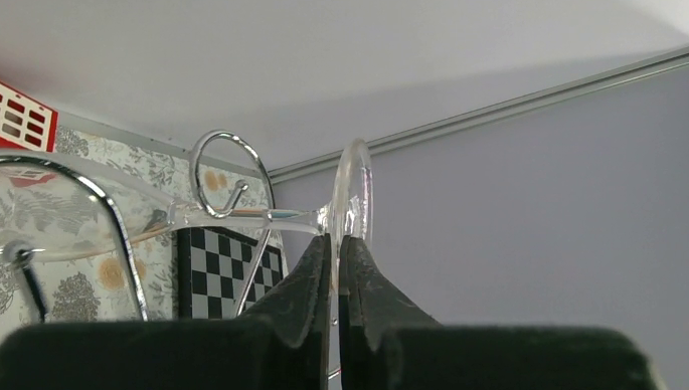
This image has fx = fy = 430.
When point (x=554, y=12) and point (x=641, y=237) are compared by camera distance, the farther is point (x=641, y=237).
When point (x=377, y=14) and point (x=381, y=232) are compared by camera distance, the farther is point (x=381, y=232).
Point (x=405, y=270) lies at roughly 95 cm from the camera.
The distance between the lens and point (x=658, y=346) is 79 cm.
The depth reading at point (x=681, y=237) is 80 cm.
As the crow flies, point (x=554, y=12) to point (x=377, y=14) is 26 cm.
